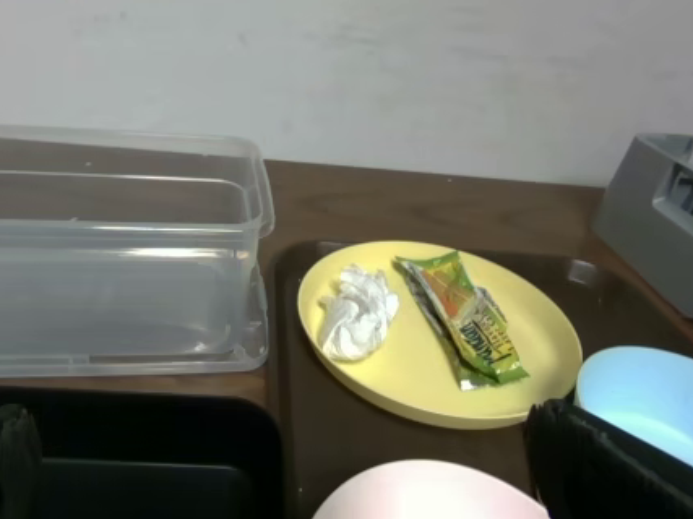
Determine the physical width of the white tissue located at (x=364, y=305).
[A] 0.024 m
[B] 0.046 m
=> [B] 0.046 m
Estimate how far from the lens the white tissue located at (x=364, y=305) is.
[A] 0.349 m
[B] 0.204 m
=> [A] 0.349 m
